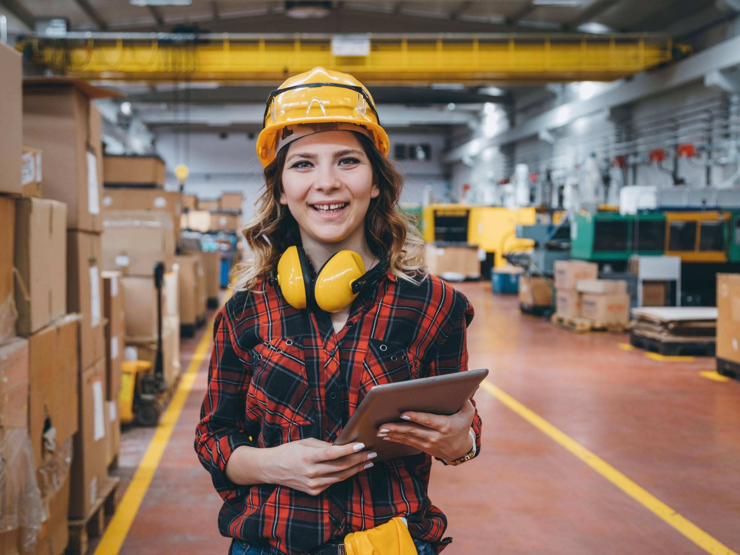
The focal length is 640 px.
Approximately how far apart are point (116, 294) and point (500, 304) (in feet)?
31.6

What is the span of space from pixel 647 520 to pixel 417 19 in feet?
54.1

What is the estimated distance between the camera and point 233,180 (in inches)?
1158

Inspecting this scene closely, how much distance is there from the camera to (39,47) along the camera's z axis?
12.0m

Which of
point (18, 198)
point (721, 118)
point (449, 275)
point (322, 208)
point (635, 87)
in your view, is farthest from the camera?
point (449, 275)

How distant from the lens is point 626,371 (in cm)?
674

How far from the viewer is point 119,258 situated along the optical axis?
18.3ft

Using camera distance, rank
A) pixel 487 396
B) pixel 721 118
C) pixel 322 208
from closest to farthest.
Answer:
pixel 322 208
pixel 487 396
pixel 721 118

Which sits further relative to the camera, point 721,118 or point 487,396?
point 721,118

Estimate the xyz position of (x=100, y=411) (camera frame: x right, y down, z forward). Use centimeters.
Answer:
(-135, 67, 321)

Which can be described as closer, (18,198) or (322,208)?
(322,208)

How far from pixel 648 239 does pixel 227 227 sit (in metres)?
10.3

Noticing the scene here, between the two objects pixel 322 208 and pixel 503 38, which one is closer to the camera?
pixel 322 208

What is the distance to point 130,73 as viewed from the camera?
41.1ft

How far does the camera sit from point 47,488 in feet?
7.81

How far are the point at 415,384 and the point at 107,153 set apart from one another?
774 cm

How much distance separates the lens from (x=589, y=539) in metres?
3.07

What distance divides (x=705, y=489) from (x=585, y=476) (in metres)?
0.65

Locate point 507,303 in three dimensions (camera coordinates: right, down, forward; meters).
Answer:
(2.79, 0.52, 12.94)

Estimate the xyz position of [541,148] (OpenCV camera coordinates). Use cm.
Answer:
(541, -405, 2014)

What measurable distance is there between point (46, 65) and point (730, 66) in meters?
12.5

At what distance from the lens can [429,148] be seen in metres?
30.2

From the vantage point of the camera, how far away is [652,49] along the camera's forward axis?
42.0 ft
